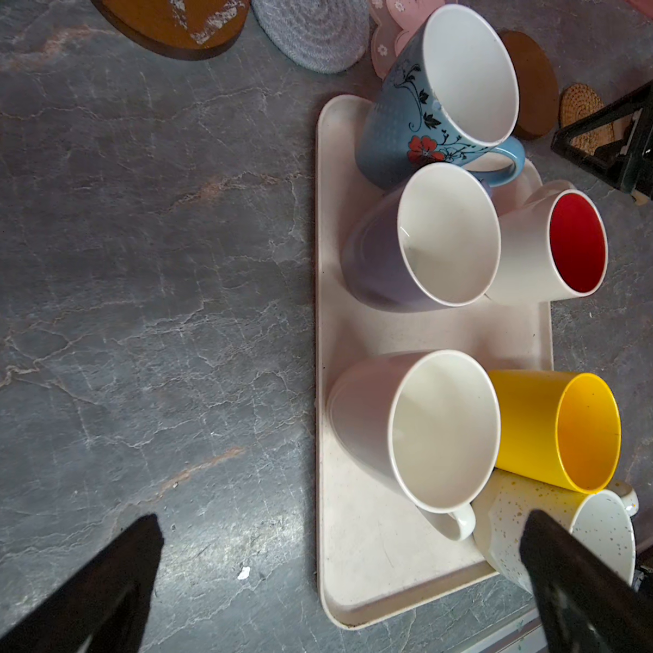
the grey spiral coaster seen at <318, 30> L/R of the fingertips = left
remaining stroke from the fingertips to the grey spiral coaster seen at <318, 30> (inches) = 11.9
